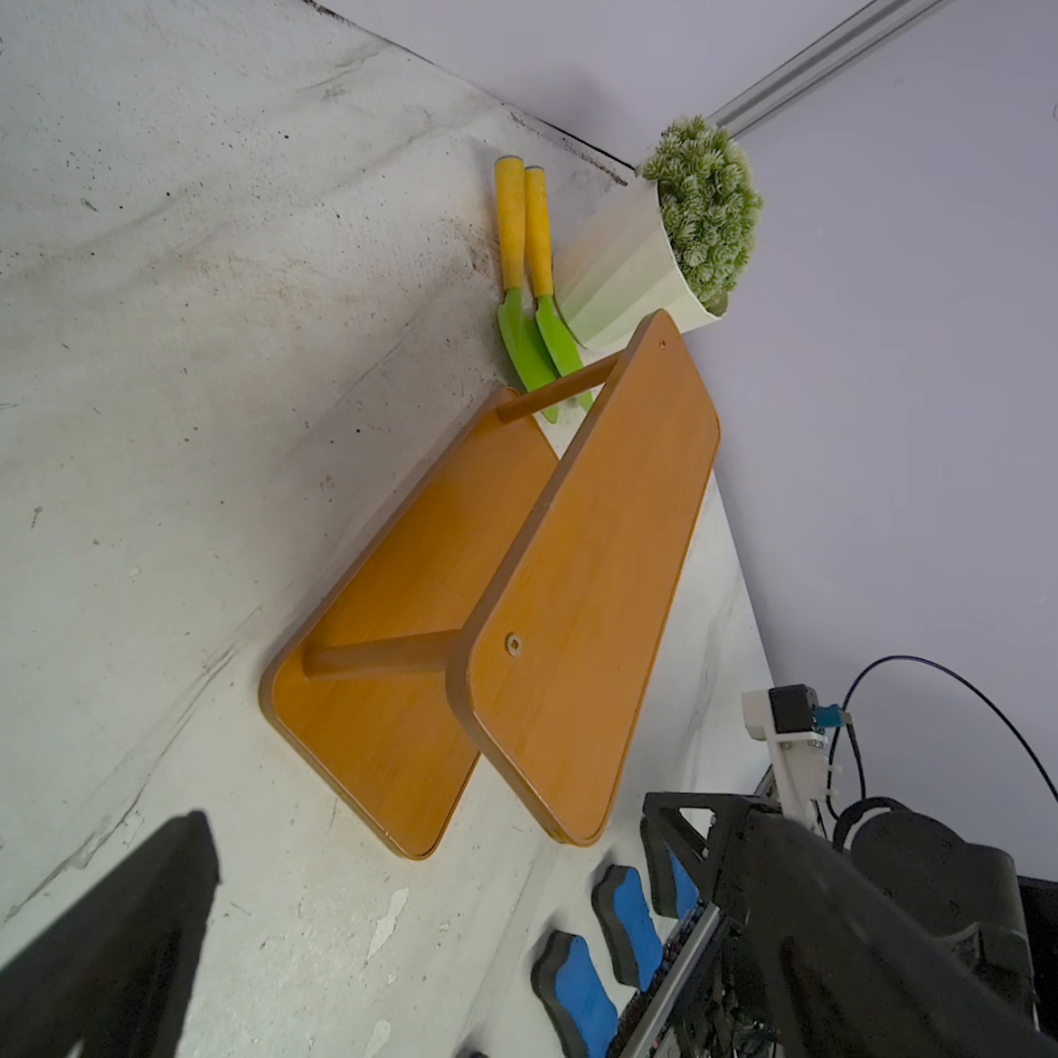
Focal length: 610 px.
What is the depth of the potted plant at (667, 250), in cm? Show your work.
Physical span ≈ 12.9 cm
Edges: (610, 200), (727, 302)
Apparent span = √((727 − 610)² + (302 − 200)²) = 155 px
Depth = focal length × physical span ÷ apparent span = 610 × 12.9 ÷ 155 = 50.8 cm
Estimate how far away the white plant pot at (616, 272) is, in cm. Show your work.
Physical span ≈ 11.3 cm
Edges: (559, 307), (671, 251)
Apparent span = √((671 − 559)² + (307 − 251)²) = 125 px
Depth = focal length × physical span ÷ apparent span = 610 × 11.3 ÷ 125 = 55.1 cm
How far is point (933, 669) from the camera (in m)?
0.667
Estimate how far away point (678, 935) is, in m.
0.509
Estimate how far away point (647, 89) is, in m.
0.636
